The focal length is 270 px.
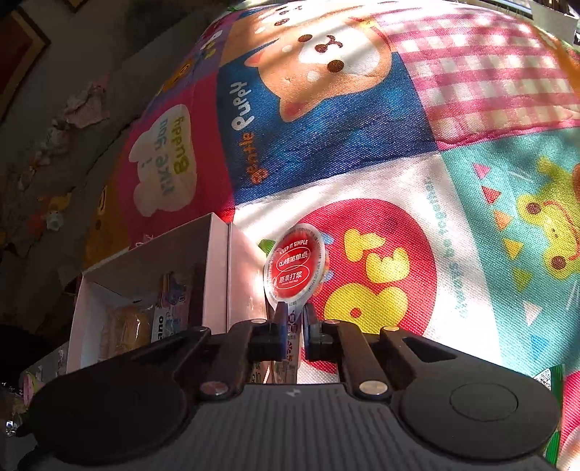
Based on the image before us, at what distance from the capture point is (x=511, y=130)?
0.164 metres

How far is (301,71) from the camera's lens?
9.09 inches

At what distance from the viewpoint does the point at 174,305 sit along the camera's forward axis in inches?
8.04

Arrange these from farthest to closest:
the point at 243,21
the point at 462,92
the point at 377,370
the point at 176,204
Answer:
the point at 243,21
the point at 176,204
the point at 462,92
the point at 377,370

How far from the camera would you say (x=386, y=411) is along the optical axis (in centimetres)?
4.8

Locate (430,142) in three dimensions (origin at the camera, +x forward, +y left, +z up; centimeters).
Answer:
(19.7, -11.5, 8.6)

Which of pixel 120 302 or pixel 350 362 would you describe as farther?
pixel 120 302

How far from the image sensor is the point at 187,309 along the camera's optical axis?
0.644 feet

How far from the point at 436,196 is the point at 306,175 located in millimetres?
115

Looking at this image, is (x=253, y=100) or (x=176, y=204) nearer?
(x=253, y=100)

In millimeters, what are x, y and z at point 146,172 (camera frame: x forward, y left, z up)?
(310, 194, 95)

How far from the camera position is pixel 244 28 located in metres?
0.313

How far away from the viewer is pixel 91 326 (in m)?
0.215

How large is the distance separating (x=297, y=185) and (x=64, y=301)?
1.452m

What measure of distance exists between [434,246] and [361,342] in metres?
0.115

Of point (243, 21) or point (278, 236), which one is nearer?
point (278, 236)

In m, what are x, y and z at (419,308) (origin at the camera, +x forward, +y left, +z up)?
(0.151, -0.078, -0.040)

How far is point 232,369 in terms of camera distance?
0.065m

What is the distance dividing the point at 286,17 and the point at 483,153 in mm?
308

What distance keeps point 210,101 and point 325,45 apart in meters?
0.144

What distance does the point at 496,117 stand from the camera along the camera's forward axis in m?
0.169

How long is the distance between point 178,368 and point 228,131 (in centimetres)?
25.1

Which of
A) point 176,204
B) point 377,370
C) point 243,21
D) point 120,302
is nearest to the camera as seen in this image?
point 377,370
